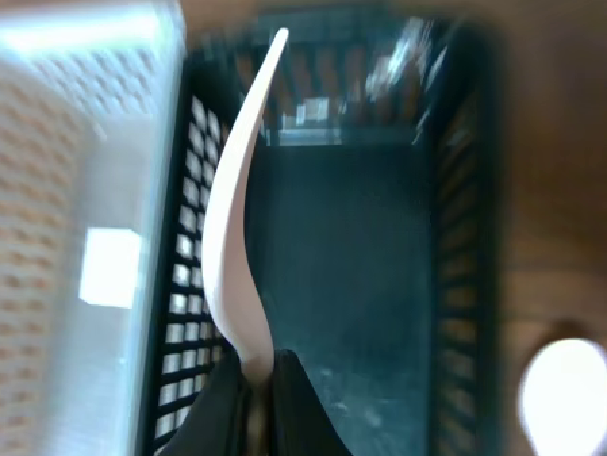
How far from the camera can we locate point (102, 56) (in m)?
0.20

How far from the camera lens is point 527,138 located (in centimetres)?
22.6

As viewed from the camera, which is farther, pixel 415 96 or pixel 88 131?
pixel 88 131

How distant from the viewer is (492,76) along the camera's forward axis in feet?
0.49

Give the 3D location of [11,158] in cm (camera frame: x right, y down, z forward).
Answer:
(-16.6, -3.9, 23.1)

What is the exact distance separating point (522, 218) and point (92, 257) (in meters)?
0.23

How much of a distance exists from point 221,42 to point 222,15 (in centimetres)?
10.6

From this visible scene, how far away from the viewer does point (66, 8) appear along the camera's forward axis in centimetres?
28.8

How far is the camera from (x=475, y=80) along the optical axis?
157 millimetres

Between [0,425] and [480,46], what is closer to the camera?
[480,46]

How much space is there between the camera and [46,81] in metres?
0.23

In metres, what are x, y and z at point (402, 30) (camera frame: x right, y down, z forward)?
(0.036, -0.072, 0.164)

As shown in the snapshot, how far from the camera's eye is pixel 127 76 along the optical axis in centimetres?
21.7

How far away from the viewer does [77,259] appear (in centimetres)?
25.5

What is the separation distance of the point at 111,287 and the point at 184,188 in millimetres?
99

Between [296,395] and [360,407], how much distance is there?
147mm

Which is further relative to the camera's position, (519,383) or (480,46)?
(519,383)

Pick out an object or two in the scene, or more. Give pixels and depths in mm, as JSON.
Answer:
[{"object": "black basket", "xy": [368, 241], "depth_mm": 220}]
